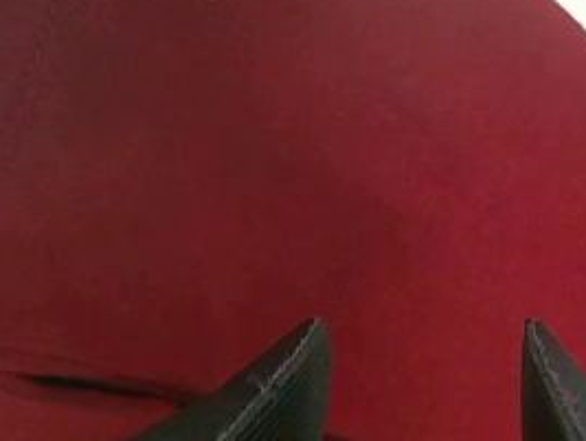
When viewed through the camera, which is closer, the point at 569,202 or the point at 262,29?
the point at 262,29

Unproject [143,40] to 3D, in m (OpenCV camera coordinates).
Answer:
(-0.028, -0.034, 0.174)

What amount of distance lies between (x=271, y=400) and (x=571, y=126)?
136mm

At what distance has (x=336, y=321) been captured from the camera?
7.88 inches

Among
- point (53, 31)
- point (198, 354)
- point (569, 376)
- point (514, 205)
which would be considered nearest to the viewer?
point (569, 376)

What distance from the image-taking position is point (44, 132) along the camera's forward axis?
17.0cm

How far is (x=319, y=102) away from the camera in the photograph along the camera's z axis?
0.621 feet

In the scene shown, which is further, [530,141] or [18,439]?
[530,141]

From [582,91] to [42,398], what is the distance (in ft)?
0.468

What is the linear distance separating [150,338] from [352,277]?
47 millimetres

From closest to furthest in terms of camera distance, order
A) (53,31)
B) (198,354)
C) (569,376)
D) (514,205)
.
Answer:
(569,376) → (53,31) → (198,354) → (514,205)

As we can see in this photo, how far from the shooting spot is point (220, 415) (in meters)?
0.102

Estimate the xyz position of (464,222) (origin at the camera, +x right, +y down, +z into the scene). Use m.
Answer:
(0.042, 0.001, 0.207)

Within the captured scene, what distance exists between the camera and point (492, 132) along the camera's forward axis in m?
0.204

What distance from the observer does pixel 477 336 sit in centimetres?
21.3

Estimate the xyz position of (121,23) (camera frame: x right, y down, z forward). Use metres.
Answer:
(-0.031, -0.037, 0.171)

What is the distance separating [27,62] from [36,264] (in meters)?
0.037

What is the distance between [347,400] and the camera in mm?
204

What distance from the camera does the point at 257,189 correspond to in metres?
0.189

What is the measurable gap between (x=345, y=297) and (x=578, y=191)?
68mm

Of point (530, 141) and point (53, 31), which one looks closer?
point (53, 31)

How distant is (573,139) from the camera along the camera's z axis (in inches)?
8.38

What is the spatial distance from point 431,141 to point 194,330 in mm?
68
